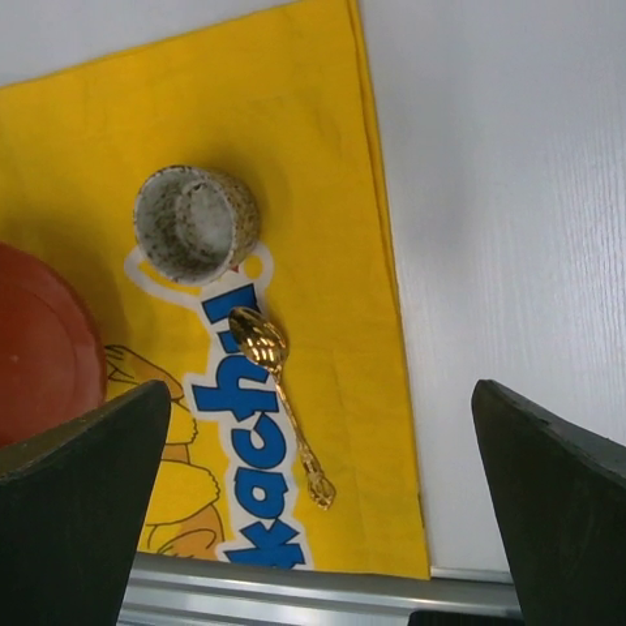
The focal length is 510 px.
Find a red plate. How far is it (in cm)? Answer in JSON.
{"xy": [9, 346], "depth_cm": 37.6}
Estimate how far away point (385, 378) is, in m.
0.33
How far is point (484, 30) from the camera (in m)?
0.26
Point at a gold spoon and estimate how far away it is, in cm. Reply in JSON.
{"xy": [258, 338], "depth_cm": 33.4}
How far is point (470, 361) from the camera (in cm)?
31.6
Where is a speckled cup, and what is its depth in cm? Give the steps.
Position in the image: (197, 215)
Edges: (134, 225), (258, 225)
Size in pixels = 258 − 134 = 124 px
True size ≈ 7.6 cm
Depth = focal length × true size ÷ size in pixels = 510 × 7.6 ÷ 124 = 31.3 cm
